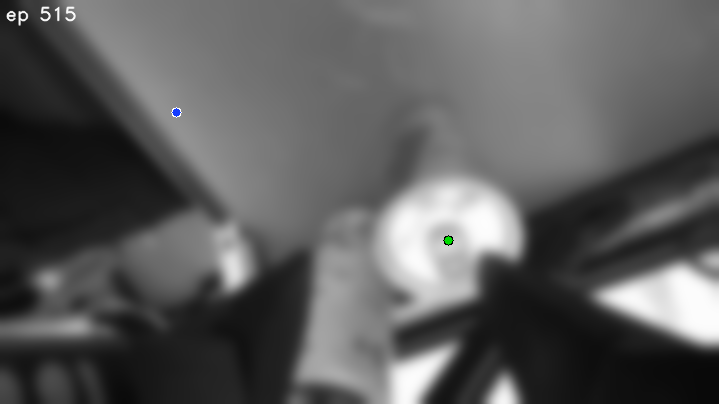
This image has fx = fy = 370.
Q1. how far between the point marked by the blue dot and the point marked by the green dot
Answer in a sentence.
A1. A string stretched from the point marked by the blue dot to the point marked by the green dot would measure 22.3 centimetres.

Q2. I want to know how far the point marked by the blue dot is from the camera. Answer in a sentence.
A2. The point marked by the blue dot lies at roughly 25.9 centimetres from the camera.

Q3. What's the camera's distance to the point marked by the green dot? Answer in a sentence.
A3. Looking through the camera, the point marked by the green dot is about 13.1 centimetres away.

